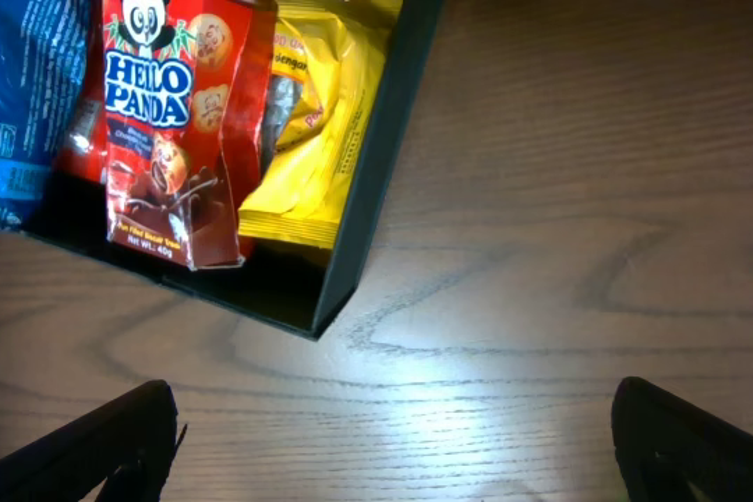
- Estimate the straight-line distance from the gripper tips to the Hello Panda packet at (188, 50).
[1] 15.6 cm [2] 29.6 cm
- [1]
- Horizontal alignment with the yellow packet at (315, 176) requires moving which way, left or right?
[1] right [2] left
- [2]
- How much more must the gripper move forward for its fingers to be level with the blue packet at (18, 39)?
[1] 13.4 cm [2] 57.7 cm [3] 27.8 cm [4] 6.5 cm
- [1]
- how much do we translate the arm in the plane perpendicular to the gripper's axis to target the blue packet at (18, 39)
[1] right: 15.5 cm; down: 7.3 cm [2] left: 15.5 cm; up: 7.3 cm [3] left: 15.5 cm; down: 7.3 cm [4] right: 15.5 cm; up: 7.3 cm
- [2]
- Tell me whether the jaws would still fall short of the yellow packet at (315, 176) once pushed 30 cm along their axis.
[1] Yes [2] No
- [2]
